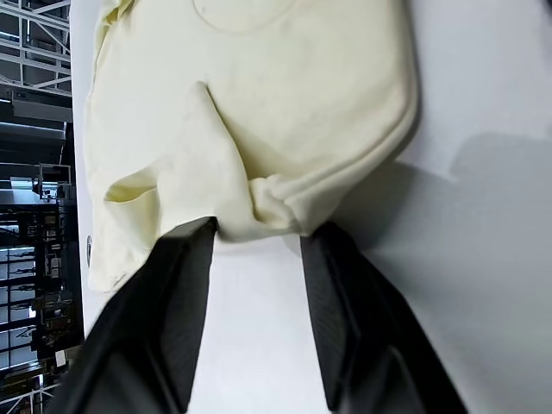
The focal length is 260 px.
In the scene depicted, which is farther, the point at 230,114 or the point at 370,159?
the point at 230,114

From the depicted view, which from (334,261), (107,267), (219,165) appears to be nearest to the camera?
(334,261)

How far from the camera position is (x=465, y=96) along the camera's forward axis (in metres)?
0.064

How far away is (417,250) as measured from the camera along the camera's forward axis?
0.239 ft

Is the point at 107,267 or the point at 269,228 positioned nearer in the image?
the point at 269,228

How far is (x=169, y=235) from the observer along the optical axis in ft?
0.239

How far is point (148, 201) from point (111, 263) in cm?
15.6

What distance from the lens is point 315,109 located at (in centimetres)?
7.6

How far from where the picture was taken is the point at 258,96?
9.8cm

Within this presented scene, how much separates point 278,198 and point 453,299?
5.4 centimetres

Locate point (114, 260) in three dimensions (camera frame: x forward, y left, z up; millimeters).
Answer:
(265, 162, -42)

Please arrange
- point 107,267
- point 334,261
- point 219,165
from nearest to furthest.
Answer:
point 334,261
point 219,165
point 107,267

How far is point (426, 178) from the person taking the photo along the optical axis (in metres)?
0.070

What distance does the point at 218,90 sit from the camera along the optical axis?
0.384 feet

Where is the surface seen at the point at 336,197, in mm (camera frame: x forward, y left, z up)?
(70, -17, 6)

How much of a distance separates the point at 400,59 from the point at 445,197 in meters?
0.036

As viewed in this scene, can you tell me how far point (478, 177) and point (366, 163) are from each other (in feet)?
0.088

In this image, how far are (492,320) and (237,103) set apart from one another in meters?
0.108

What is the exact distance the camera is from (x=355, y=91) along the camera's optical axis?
0.068 metres

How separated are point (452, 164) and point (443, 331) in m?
0.045

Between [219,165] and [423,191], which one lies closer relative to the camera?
[423,191]

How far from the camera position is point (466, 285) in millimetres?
67

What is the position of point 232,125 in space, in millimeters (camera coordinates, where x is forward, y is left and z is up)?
(105, 17, 37)
